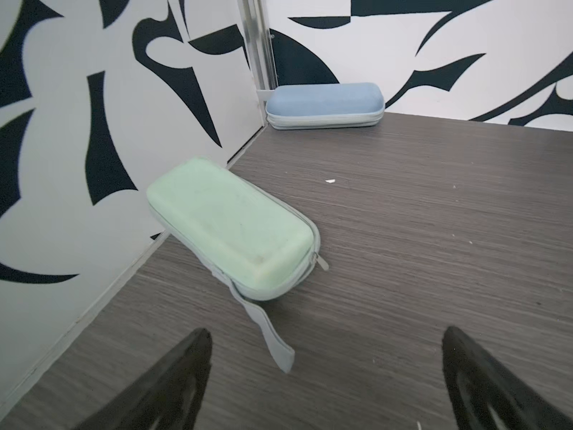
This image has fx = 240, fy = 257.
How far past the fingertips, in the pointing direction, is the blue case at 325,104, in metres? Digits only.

0.317

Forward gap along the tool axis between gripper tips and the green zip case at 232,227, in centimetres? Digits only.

9.9

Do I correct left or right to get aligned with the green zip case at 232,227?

left

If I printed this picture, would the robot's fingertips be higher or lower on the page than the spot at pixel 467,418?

higher

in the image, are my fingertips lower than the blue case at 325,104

yes

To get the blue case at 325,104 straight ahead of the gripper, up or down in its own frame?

up

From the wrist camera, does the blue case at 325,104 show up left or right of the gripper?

right

